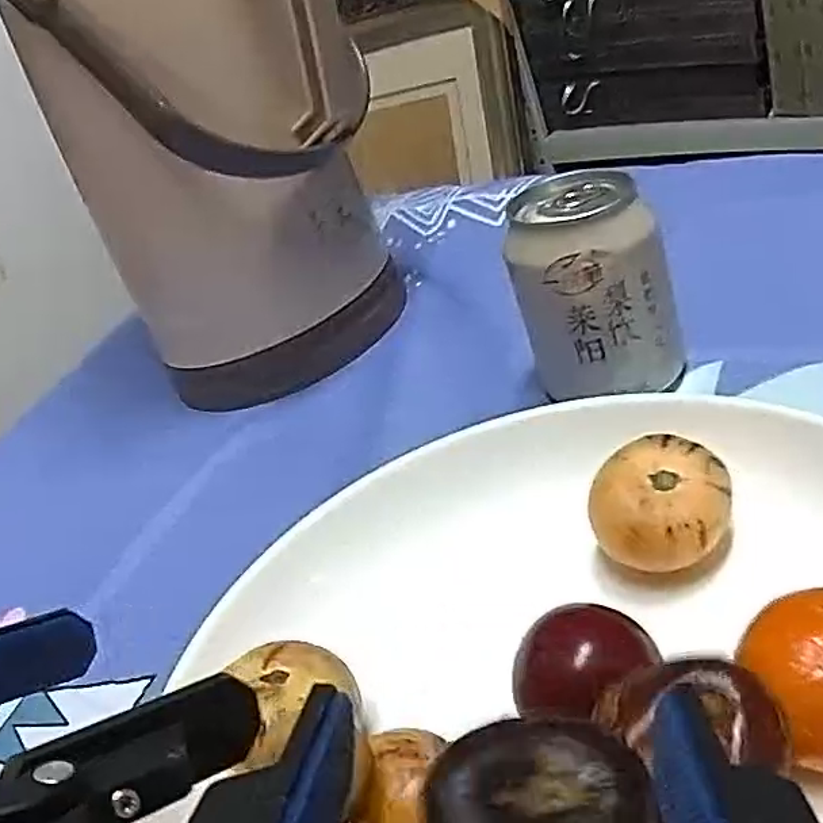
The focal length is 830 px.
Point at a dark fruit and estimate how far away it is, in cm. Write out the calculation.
Position in the image: (577, 651)
Edges: (516, 706), (626, 616)
Size in pixels = √((626 - 516)² + (706 - 616)²) = 142 px
Physical size ≈ 3.7 cm
Distance = focal length · physical size / size in pixels = 830 · 3.7 / 142 = 21.6 cm
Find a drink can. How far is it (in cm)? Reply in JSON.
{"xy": [584, 242], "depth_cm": 30.2}
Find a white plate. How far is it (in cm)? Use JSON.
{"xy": [427, 571], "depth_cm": 28.8}
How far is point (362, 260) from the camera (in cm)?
45.2
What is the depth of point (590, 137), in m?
1.30
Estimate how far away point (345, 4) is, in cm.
131.8
